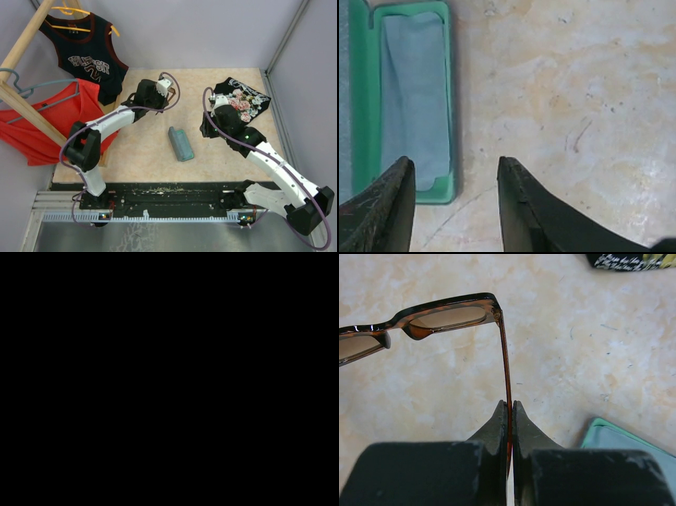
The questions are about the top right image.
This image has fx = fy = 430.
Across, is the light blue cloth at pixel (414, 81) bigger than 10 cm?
No.
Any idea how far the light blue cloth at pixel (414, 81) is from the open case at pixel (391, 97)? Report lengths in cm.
2.3 cm.
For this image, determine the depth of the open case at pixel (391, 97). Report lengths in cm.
34.5 cm.
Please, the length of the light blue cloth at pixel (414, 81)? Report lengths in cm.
12.8 cm.
